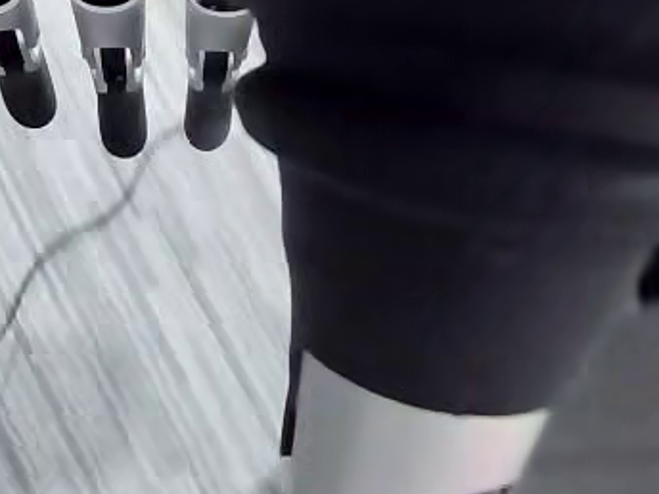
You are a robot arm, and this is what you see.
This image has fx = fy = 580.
Q: What's the distance from my viewpoint to the spot at (317, 339)? Write numbers in words.
A: Six centimetres
Q: What's the distance from my viewpoint to the spot at (25, 257)? Write numbers in words.
A: Sixty-seven centimetres
Q: What's the distance from my viewpoint to the spot at (462, 493)? Write numbers in words.
A: Seven centimetres
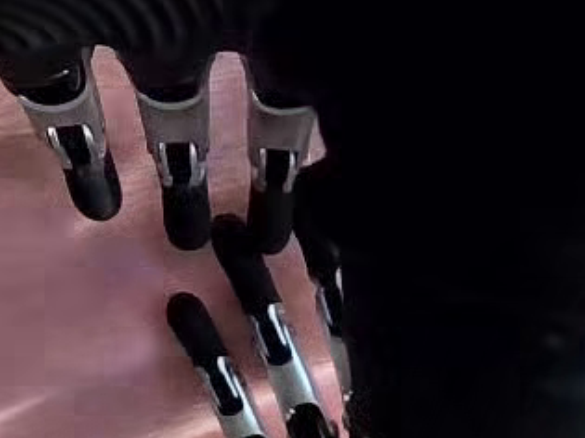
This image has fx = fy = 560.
Q: What's the distance from my viewpoint to the spot at (344, 329)? Write numbers in words.
A: Seven centimetres
Q: What's the distance from my viewpoint to the spot at (253, 206)? Write numbers in words.
A: Twenty centimetres
Q: What's the distance from my viewpoint to the spot at (145, 205)? Write numbers in words.
A: Twenty centimetres
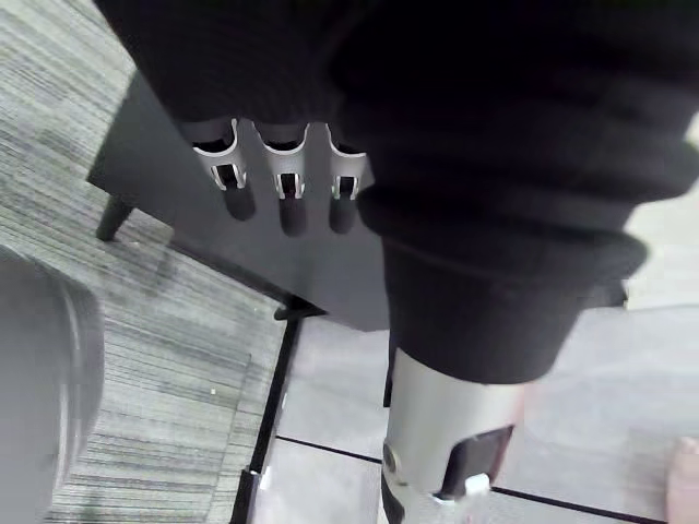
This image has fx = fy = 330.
Q: What's the distance from my viewpoint to the spot at (152, 272)? Write numbers in words.
A: Sixty-five centimetres
Q: What's the distance from my viewpoint to the spot at (197, 448)? Write numbers in words.
A: Sixty-eight centimetres
Q: What's the distance from my viewpoint to the spot at (251, 370)? Write numbers in words.
A: Seventy-eight centimetres
